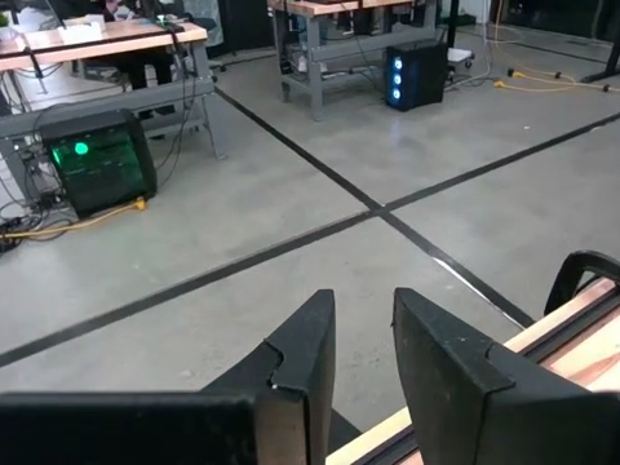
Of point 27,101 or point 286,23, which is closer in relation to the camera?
point 27,101

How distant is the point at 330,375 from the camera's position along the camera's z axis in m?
0.08

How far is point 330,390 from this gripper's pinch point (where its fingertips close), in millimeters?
29

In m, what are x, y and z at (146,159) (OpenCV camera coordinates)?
(-1.011, -0.453, 2.646)

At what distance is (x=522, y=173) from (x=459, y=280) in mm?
1191

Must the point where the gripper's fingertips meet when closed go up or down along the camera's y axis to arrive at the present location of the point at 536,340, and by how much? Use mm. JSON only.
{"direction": "down", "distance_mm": 116}

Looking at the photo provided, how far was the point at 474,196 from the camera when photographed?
2464mm

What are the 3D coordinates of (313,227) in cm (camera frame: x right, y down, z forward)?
(2.1, -2.5, 232.4)

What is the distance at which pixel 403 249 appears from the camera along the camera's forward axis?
6.940 ft

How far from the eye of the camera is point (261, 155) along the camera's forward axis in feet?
10.26

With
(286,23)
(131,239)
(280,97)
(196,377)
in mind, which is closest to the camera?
(196,377)

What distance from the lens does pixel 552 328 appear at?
526 mm

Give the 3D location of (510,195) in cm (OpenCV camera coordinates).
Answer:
(120.5, -22.1, 244.3)

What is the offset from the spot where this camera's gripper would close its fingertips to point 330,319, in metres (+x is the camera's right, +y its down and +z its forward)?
(-0.011, -0.002, -0.022)

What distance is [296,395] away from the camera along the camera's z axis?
5.6 cm

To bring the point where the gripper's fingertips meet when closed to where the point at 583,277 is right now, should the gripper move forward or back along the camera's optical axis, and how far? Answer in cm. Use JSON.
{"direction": "forward", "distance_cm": 51.0}

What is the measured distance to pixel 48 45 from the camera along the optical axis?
7.329ft

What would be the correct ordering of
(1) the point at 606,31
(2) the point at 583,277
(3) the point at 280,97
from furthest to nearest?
(1) the point at 606,31 > (3) the point at 280,97 > (2) the point at 583,277

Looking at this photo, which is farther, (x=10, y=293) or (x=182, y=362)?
(x=10, y=293)

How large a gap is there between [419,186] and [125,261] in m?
1.75

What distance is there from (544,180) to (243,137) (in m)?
2.25

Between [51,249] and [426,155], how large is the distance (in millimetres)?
2417

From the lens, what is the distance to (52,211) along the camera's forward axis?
8.711ft

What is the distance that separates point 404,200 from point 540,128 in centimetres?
156.4

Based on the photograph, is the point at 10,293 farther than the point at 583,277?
Yes

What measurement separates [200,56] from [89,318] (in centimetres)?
185.9

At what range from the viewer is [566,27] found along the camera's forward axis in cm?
510.1
